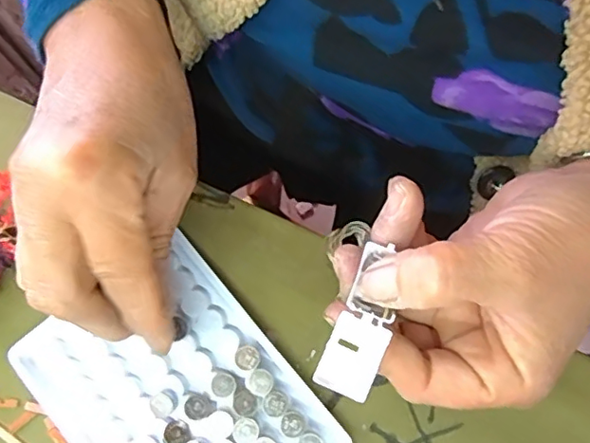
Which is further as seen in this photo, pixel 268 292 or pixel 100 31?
pixel 268 292

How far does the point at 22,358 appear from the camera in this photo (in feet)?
0.833

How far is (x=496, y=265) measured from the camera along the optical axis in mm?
183

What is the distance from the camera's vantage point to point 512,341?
19.8cm

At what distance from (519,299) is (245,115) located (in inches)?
10.06

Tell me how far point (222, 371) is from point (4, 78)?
1.114 m

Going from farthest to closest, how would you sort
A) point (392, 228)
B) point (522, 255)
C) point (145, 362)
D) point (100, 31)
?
point (145, 362), point (100, 31), point (392, 228), point (522, 255)

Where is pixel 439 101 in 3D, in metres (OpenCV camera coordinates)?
(0.069, -0.057, 0.279)

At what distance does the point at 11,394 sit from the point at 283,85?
23.8 cm

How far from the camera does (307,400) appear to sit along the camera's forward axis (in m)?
0.247

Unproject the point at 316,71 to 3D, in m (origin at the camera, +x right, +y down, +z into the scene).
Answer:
(0.011, -0.076, 0.304)

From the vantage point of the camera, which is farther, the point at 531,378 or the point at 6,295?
the point at 6,295

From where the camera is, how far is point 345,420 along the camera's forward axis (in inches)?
9.72

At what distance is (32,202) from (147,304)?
53 millimetres

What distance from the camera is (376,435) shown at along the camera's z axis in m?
0.245

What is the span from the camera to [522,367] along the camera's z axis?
19.8 cm

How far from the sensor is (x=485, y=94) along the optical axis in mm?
272

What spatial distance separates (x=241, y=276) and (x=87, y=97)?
10.2cm

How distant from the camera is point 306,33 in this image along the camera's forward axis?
0.277 meters

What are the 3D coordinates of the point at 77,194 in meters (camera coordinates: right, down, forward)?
(-0.071, -0.008, 0.191)

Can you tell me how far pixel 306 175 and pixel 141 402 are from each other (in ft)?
0.715

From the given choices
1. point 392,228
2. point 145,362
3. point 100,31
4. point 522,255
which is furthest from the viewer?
point 145,362

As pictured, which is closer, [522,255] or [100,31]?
[522,255]
